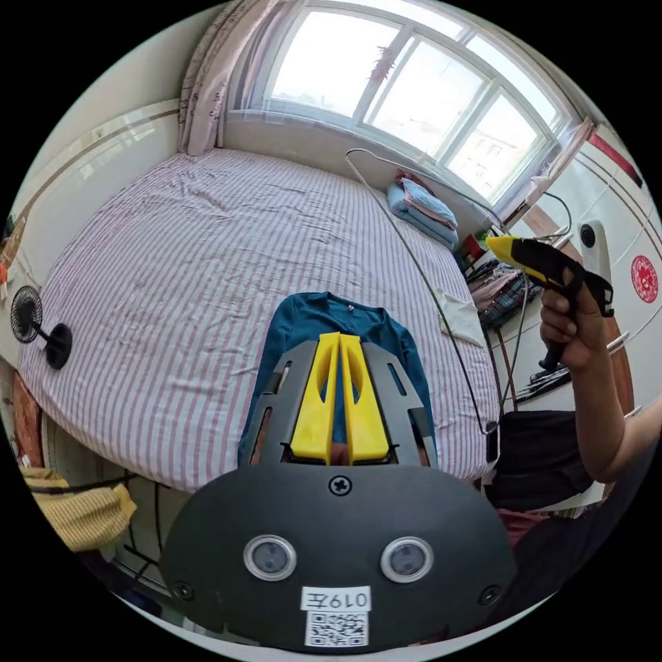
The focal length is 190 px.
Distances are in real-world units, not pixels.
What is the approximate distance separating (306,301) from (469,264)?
9.010 feet

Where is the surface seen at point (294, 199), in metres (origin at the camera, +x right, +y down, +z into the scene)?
(-0.269, -0.969, 1.170)

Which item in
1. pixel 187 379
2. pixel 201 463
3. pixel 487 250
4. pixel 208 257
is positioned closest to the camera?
pixel 201 463

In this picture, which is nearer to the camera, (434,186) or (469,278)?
(434,186)

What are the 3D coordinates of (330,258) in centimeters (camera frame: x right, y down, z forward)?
(-1.2, -42.6, 101.3)

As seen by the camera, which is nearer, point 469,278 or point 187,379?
point 187,379

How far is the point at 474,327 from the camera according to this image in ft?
3.881

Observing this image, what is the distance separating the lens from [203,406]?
0.537m

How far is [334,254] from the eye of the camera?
40.87 inches

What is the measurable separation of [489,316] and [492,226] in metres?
1.513

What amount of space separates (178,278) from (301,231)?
27.83 inches

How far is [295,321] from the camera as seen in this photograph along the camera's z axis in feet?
2.537

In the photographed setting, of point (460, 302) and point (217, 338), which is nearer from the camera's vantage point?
point (217, 338)

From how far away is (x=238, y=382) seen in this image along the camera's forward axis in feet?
2.015

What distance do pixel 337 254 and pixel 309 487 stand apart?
1.118 meters

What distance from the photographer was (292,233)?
3.294 feet

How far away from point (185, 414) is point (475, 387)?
4.619 ft

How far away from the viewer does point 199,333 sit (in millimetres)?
626

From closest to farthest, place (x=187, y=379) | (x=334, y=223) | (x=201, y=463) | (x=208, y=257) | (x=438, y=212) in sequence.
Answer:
(x=201, y=463) < (x=187, y=379) < (x=208, y=257) < (x=334, y=223) < (x=438, y=212)

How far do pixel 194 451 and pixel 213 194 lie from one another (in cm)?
144.7

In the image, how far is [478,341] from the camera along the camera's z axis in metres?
1.126

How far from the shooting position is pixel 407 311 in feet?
3.416

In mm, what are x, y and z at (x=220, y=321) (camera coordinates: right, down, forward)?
(-431, -57, 675)
